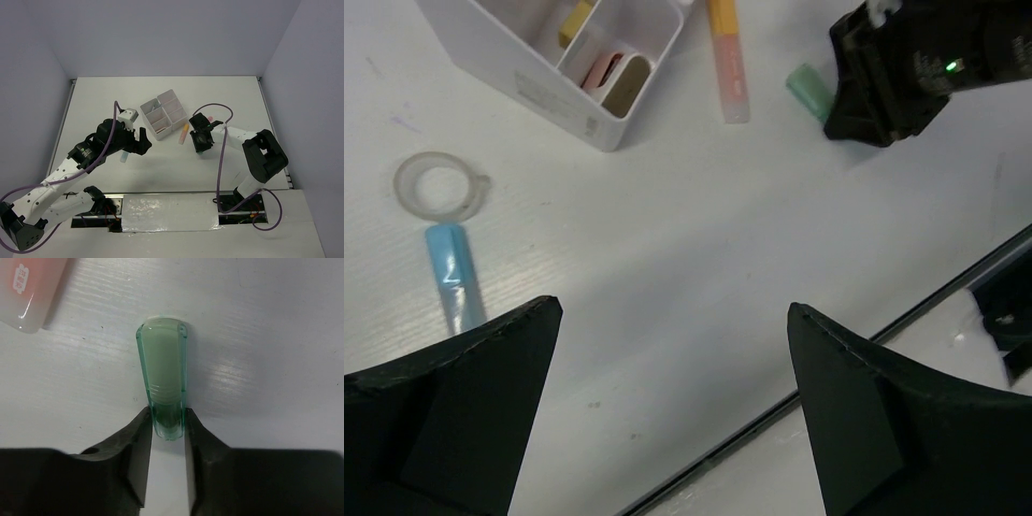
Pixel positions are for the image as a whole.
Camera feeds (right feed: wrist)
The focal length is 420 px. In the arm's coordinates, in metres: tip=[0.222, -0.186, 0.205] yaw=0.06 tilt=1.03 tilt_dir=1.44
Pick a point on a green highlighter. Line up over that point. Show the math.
Green highlighter: at (808, 87)
Where the gripper would land: (609, 309)
Error right in the picture ~ 0.168 m
Error up in the picture ~ 0.199 m
Picture right, in the arm's axes = (cos(yaw), sin(yaw)) = (cos(0.06), sin(0.06)) = (0.998, 0.060)
Picture up, in the arm's axes = (-sin(yaw), cos(yaw)) = (-0.060, 0.998)
Move = error right * picture right + error up * picture up = 0.168 * (0.998, 0.060) + 0.199 * (-0.060, 0.998) = (0.156, 0.209) m
Target = tip + move = (0.222, -0.186) + (0.156, 0.209) = (0.378, 0.023) m
Distance to move = sqrt(0.156**2 + 0.209**2) = 0.261 m
Lined up before moving (within 0.02 m)? 0.261 >= 0.02, so no
